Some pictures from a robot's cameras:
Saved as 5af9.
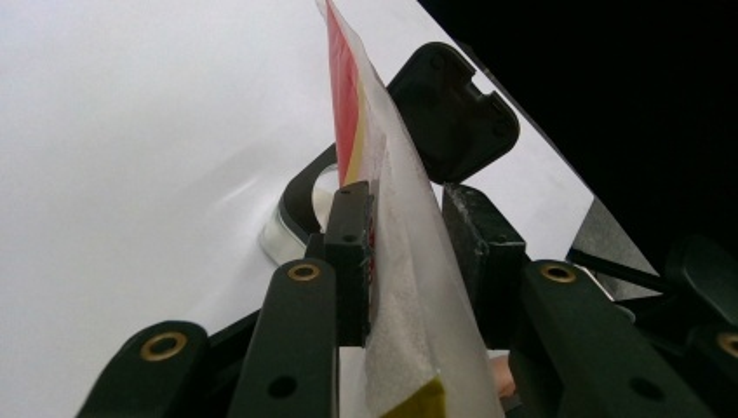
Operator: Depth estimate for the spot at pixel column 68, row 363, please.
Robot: Around 20.9 centimeters.
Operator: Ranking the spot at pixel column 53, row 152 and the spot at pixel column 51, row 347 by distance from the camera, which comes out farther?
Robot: It would be the spot at pixel column 53, row 152.
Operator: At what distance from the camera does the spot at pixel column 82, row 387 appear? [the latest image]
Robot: The spot at pixel column 82, row 387 sits about 20.8 centimeters away.
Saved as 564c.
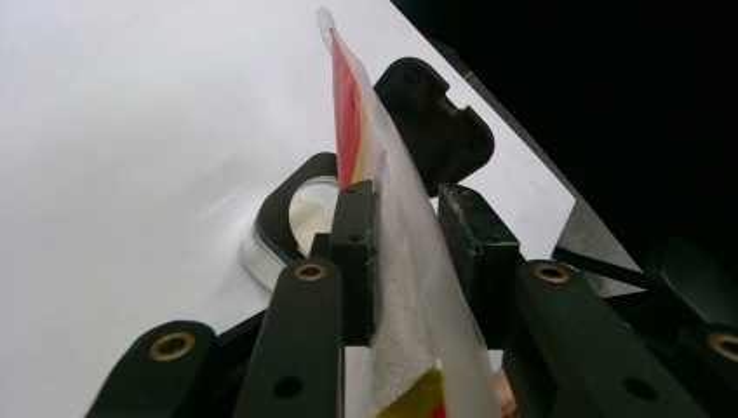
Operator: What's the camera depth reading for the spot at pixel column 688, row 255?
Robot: It's roughly 38.1 centimeters from the lens.
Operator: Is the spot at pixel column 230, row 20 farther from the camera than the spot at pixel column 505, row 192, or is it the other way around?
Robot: That's the spot at pixel column 505, row 192.
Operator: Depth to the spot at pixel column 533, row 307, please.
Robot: It's 6.9 centimeters away.
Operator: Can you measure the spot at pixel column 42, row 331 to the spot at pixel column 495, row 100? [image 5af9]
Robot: Looks like 27.6 centimeters.
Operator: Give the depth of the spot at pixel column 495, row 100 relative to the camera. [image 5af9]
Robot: I'd say 19.2 centimeters.
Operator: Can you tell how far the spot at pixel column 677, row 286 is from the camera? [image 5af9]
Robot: The camera is 35.5 centimeters from the spot at pixel column 677, row 286.
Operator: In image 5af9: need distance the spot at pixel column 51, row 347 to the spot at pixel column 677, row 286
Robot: Straight line: 49.2 centimeters.
